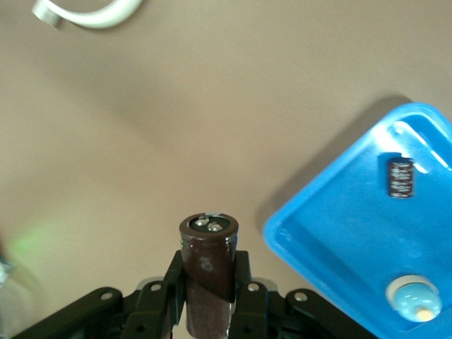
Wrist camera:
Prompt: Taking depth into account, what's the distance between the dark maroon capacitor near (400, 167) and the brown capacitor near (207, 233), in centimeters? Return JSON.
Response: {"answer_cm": 29.4}

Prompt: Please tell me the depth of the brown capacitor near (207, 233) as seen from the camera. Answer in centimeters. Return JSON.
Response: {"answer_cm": 13.2}

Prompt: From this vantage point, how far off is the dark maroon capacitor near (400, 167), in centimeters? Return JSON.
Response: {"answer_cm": 32.7}

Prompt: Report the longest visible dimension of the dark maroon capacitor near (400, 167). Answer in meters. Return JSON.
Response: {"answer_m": 0.050}

